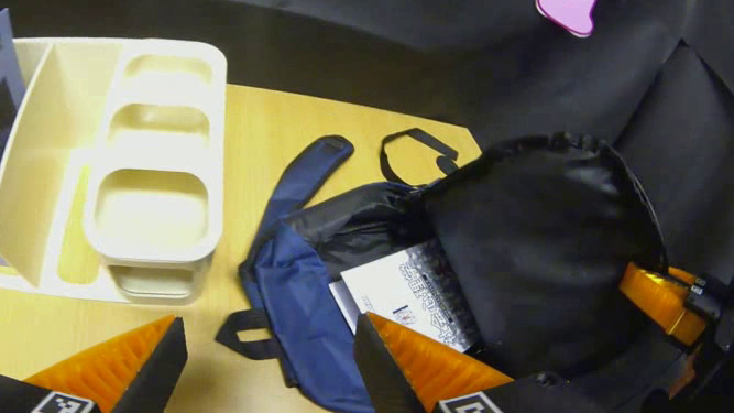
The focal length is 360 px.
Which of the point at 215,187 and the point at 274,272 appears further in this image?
the point at 274,272

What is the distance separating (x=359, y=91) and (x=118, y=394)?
60.9 centimetres

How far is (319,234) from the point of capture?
375mm

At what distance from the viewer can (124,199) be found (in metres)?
0.20

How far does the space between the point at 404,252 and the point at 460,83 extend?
0.41 m

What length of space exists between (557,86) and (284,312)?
72.5 centimetres

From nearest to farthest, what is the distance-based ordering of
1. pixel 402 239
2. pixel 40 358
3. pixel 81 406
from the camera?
1. pixel 81 406
2. pixel 40 358
3. pixel 402 239

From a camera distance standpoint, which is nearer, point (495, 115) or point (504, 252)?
point (504, 252)

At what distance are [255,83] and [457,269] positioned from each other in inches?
17.68

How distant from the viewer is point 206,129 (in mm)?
255

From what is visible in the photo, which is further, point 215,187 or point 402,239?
point 402,239

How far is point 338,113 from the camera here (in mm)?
590

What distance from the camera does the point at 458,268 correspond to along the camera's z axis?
358 mm

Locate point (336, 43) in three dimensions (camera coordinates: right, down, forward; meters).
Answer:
(-0.036, -0.288, 0.490)

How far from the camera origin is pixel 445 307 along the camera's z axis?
377mm

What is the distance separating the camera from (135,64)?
234mm

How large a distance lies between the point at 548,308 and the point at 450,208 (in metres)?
0.15

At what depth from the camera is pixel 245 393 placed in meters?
0.28

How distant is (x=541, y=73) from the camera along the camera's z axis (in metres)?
0.61

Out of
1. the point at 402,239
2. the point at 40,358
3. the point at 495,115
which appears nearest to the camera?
the point at 40,358

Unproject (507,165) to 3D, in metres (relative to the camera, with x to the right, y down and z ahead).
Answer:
(0.131, -0.039, 0.301)

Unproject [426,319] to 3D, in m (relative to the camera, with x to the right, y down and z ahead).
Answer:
(0.070, 0.138, 0.359)

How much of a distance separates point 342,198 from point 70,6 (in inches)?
20.39
